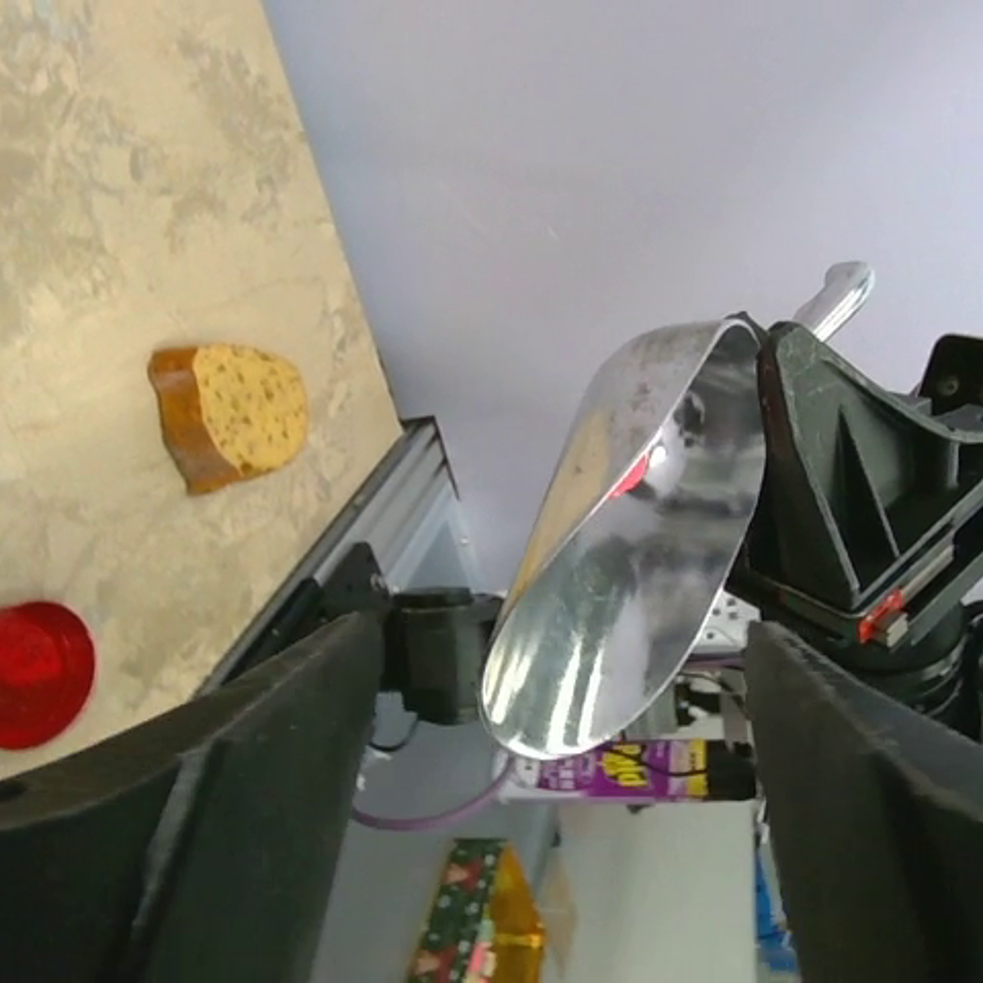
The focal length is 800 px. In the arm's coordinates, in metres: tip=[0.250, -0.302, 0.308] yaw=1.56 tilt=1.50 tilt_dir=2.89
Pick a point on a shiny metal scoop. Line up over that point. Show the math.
Shiny metal scoop: pixel (652, 500)
Where the gripper would land: (534, 631)
Offset right in the image ~ 0.025 m
Offset up in the image ~ 0.037 m
Image right, in the arm's axes = (cos(yaw), sin(yaw)) = (cos(1.56), sin(1.56)) = (0.011, 1.000)
Image up, in the arm's axes = (-sin(yaw), cos(yaw)) = (-1.000, 0.011)
Move = offset right * image right + offset up * image up = 0.025 * (0.011, 1.000) + 0.037 * (-1.000, 0.011) = (-0.037, 0.025) m
Goal = tip + move = (0.250, -0.302) + (-0.037, 0.025) = (0.213, -0.277) m
Length of the move = sqrt((-0.037)**2 + 0.025**2) = 0.045 m
Lined up before moving (within 0.02 m)? 0.045 >= 0.02, so no
